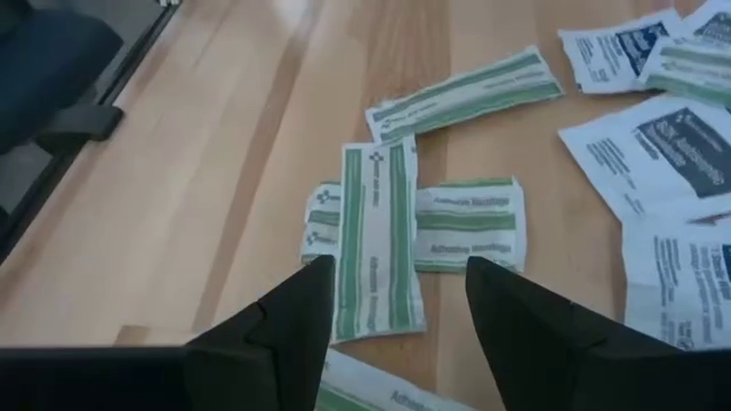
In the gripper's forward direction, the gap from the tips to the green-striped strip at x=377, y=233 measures 40mm.
